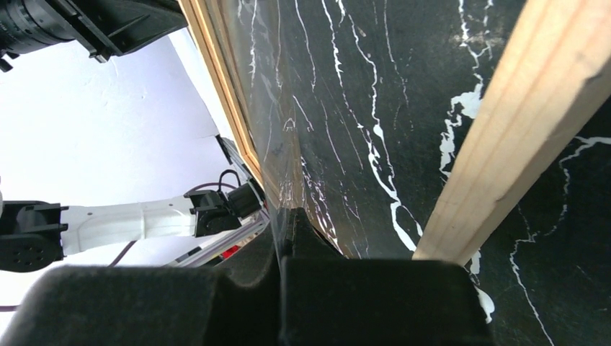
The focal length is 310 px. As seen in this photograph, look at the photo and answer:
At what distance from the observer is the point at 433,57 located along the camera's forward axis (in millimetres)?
99

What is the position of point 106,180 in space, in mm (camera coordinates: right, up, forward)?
(-513, -11, 798)

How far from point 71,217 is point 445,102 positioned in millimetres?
548

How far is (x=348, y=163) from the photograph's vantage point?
19.8 cm

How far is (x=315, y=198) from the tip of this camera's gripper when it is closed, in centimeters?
16.3

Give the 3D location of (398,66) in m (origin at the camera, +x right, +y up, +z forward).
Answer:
(0.034, 0.041, 0.115)

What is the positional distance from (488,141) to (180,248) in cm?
98.3

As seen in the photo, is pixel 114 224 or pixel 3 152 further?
pixel 3 152

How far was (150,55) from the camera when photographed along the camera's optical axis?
29.61 inches

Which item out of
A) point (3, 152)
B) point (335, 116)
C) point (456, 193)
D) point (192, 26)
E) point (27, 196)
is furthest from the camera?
point (27, 196)

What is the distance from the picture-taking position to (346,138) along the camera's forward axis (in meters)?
0.183

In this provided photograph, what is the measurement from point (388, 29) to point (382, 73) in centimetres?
1.8

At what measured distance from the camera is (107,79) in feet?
2.394

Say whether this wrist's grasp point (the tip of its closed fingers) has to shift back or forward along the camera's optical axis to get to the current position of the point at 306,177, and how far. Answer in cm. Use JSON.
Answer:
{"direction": "forward", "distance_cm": 15.0}

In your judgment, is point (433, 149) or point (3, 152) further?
point (3, 152)

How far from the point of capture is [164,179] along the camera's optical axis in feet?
2.829

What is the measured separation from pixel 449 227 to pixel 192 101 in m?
0.837

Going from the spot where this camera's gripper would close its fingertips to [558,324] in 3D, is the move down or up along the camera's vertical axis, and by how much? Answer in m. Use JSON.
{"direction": "down", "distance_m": 0.034}

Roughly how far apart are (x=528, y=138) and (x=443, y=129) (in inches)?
1.95

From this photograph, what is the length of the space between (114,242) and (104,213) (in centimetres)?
5.2

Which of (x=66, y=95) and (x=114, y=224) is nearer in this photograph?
(x=114, y=224)

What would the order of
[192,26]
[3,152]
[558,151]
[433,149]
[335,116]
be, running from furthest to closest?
1. [3,152]
2. [192,26]
3. [335,116]
4. [433,149]
5. [558,151]

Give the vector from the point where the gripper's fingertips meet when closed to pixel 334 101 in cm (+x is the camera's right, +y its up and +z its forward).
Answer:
(2.4, 5.9, 2.4)

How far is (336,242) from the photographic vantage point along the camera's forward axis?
32.4 centimetres

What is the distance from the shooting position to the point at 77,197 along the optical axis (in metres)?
0.780

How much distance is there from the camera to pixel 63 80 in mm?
693

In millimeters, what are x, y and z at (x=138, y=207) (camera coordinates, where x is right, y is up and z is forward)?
(-283, -52, 525)
